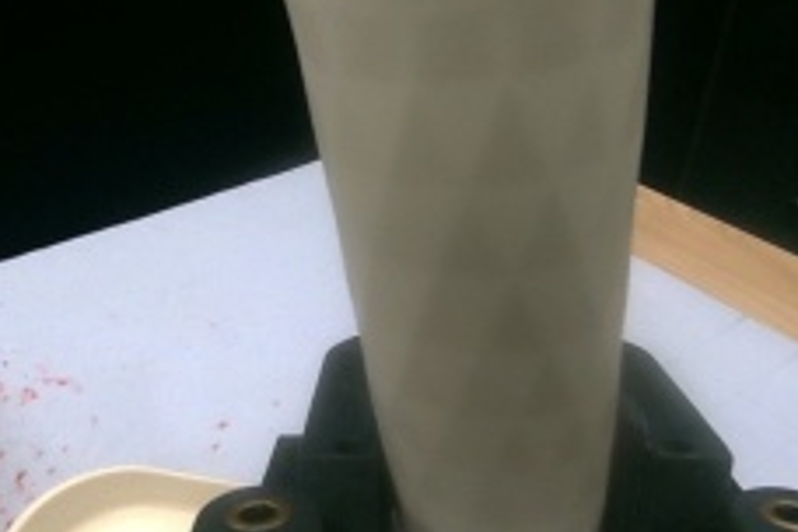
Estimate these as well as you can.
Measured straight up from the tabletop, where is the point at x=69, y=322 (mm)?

0 mm.

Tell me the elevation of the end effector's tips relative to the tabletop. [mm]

135 mm.

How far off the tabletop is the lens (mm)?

212 mm.

